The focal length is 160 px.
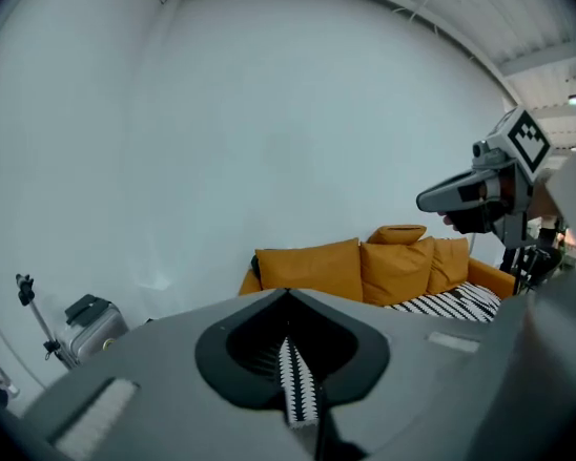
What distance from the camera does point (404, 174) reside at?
0.832m

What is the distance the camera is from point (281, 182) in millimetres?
816

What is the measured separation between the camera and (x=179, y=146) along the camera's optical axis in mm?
717

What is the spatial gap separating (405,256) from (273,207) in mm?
792

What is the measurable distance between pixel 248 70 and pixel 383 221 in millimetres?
1218

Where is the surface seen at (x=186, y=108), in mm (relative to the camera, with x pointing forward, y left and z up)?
(660, 589, 679)

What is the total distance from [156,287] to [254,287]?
78.2 centimetres

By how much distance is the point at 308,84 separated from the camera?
67.4 centimetres

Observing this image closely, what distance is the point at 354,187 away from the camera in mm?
839

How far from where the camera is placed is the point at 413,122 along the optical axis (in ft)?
2.436

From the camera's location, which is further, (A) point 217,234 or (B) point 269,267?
(A) point 217,234

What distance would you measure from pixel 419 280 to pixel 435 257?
19.4 centimetres

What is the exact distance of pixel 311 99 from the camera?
70.1 centimetres

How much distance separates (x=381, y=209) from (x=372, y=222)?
0.314 feet

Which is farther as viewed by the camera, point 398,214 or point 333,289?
point 398,214

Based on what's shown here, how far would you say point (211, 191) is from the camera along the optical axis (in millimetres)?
802

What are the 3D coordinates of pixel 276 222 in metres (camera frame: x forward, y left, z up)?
(0.869, 0.061, 0.046)

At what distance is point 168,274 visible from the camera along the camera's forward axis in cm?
90.7

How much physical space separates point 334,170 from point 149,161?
1.089 metres

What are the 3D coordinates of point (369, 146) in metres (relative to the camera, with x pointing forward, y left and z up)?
(0.782, -0.477, 0.485)
